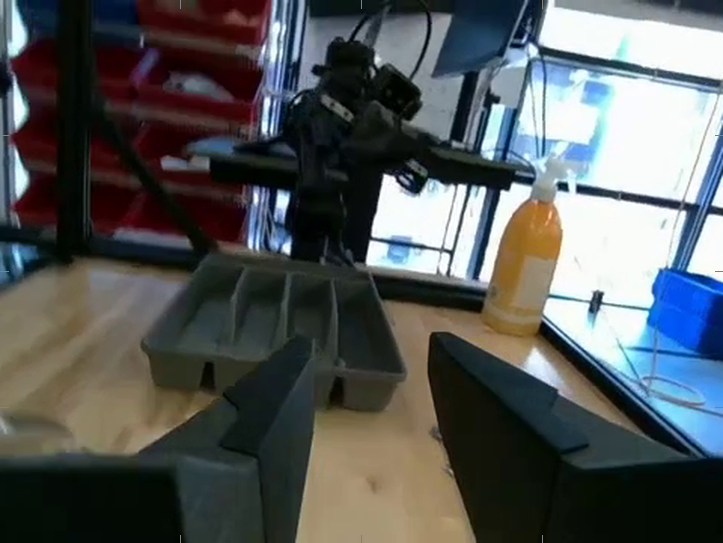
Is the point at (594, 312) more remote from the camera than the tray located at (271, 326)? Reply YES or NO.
YES.
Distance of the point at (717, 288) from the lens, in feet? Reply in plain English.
The range from the camera to the point at (717, 288) is 10.6 ft.
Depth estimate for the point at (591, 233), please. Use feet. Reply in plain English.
The point at (591, 233) lies at roughly 12.1 ft from the camera.
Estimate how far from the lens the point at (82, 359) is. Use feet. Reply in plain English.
The point at (82, 359) lies at roughly 1.5 ft from the camera.
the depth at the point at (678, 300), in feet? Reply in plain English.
The depth of the point at (678, 300) is 11.1 ft.
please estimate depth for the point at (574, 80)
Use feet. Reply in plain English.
Looking through the camera, the point at (574, 80) is about 11.4 ft away.
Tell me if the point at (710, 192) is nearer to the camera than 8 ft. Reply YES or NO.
NO.
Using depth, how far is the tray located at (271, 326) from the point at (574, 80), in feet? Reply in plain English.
Measured point to point, the tray located at (271, 326) and the point at (574, 80) are 11.7 ft apart.
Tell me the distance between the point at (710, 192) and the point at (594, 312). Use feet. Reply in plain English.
A straight line from the point at (710, 192) to the point at (594, 312) would be 3.7 ft long.
